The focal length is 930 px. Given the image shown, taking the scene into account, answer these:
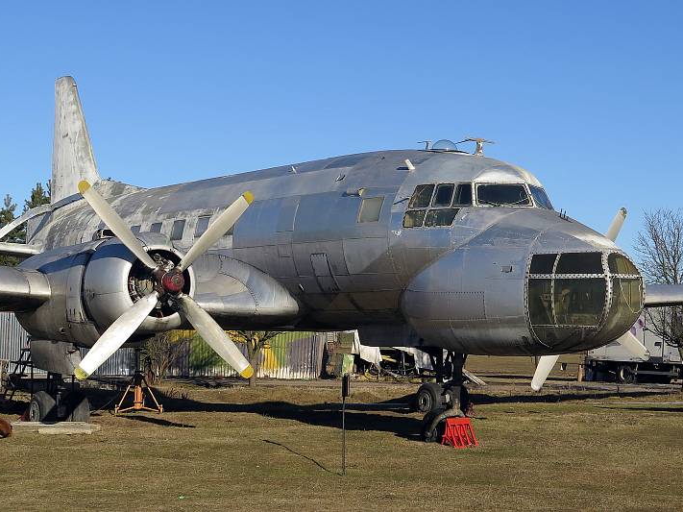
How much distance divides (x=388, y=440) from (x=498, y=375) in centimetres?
3299

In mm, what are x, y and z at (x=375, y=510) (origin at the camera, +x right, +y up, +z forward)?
(370, -2800, 10201)

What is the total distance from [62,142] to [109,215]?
11426mm

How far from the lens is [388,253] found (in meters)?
16.2

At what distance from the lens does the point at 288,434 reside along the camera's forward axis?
17397 mm

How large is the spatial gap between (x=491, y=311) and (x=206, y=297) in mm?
5692

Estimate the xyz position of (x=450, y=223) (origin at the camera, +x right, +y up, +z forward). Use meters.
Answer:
(1.84, 0.55, 15.75)

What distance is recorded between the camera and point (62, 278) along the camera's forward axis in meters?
17.2

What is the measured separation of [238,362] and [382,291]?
113 inches

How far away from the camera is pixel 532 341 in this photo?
1448cm

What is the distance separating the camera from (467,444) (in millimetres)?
15824

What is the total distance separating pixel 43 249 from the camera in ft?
83.2

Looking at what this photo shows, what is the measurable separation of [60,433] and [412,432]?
21.4 feet

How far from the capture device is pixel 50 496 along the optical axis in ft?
35.8

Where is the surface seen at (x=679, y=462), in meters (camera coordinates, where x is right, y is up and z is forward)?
(5.35, -3.27, 14.65)

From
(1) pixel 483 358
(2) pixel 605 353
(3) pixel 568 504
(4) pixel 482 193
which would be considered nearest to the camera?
(3) pixel 568 504

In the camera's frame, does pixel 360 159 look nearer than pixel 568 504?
No

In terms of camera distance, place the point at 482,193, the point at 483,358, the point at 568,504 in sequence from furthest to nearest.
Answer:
1. the point at 483,358
2. the point at 482,193
3. the point at 568,504

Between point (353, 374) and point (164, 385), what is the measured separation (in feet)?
37.9

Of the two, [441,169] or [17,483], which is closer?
[17,483]

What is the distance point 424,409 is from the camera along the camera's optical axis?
1927 cm

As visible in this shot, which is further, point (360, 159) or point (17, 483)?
point (360, 159)

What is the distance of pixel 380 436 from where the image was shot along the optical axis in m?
17.1
